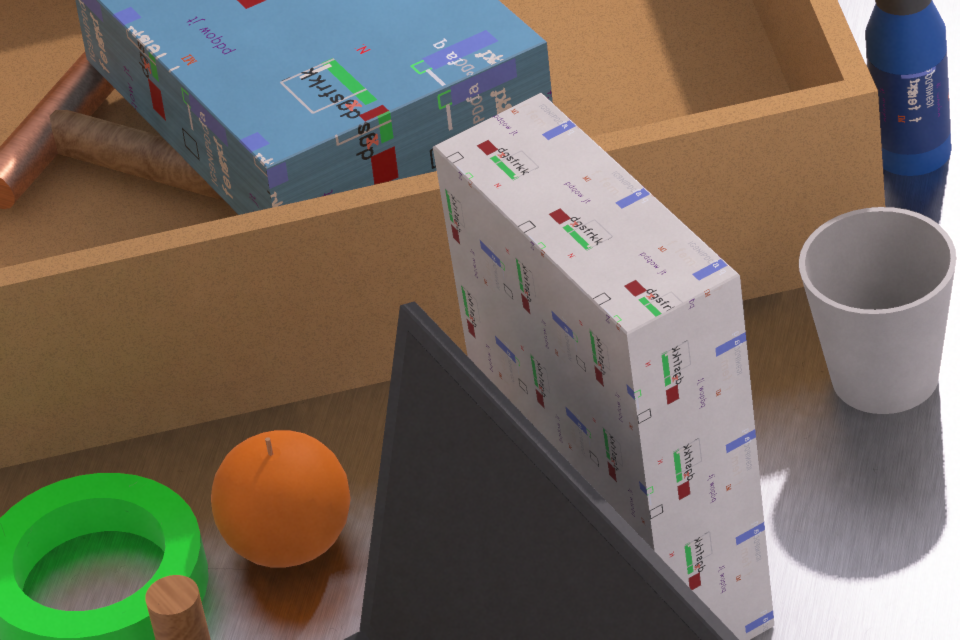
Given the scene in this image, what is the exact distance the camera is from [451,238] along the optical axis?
1.837 meters

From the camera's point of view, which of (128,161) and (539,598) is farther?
(128,161)

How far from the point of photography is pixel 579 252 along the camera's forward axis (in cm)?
173.7

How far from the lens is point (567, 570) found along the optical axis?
170.1cm

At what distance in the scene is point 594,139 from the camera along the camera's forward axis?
195.9cm

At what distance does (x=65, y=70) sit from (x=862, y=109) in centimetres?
50.7

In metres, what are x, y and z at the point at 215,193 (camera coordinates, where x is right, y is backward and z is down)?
(-0.142, -2.118, -0.068)

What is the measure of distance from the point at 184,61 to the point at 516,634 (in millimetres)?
463

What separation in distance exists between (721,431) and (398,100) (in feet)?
1.150

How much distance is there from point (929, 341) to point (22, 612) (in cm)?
46.2

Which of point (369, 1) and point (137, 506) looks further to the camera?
point (369, 1)

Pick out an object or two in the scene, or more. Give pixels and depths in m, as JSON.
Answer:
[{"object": "cup", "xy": [880, 304], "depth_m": 1.988}]

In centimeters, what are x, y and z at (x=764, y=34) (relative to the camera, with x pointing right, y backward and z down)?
(15.8, -218.7, -15.9)

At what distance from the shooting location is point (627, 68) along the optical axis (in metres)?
2.180

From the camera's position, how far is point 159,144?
2.133 metres

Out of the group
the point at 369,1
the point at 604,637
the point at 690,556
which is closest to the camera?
the point at 604,637

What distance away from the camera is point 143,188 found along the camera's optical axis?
7.068 feet

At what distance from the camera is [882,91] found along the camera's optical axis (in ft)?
6.756
